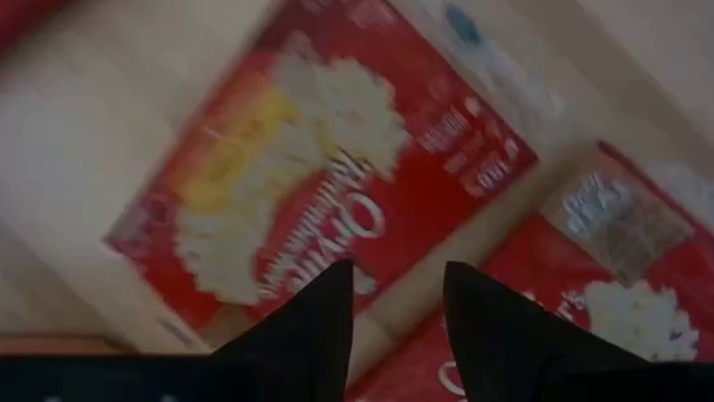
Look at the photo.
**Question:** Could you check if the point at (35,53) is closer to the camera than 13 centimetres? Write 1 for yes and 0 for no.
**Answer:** 0

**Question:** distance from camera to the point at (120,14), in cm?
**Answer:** Depth: 17.8 centimetres.

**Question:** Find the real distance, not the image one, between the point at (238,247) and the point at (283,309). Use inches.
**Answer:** About 4.8 inches apart.

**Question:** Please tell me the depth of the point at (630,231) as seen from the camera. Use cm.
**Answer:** Estimated at 13.8 centimetres.

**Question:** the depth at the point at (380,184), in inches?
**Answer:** Its depth is about 6.6 inches.

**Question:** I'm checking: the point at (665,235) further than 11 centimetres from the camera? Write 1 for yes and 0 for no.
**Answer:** 1

